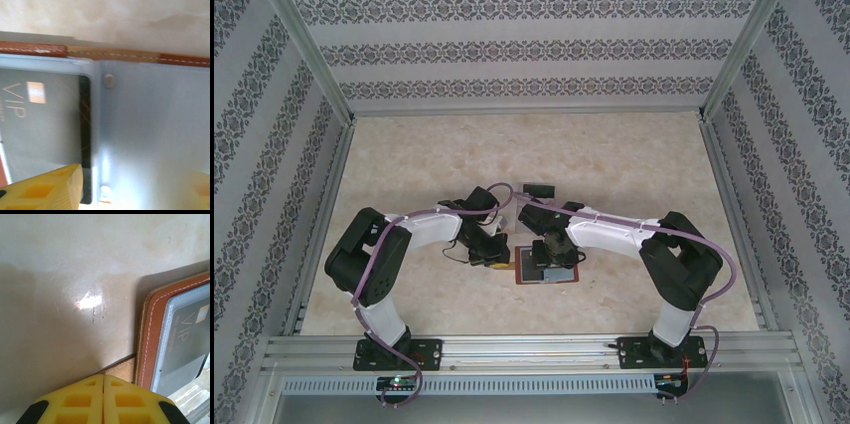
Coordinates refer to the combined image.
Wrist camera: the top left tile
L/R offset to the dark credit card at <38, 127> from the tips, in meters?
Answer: left by 0.045
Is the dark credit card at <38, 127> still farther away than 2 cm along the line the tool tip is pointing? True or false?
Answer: False.
